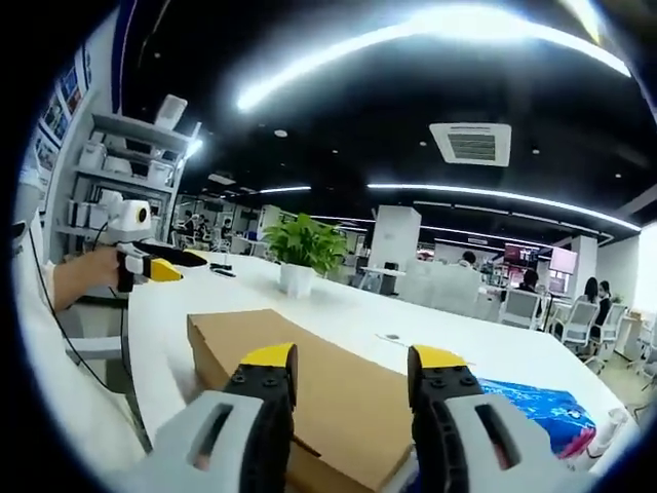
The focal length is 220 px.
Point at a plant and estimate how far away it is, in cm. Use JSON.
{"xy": [302, 241], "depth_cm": 80.4}
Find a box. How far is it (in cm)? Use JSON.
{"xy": [352, 413], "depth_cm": 13.2}
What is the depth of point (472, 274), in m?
1.05
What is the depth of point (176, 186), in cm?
152.5
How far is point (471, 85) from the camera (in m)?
1.29
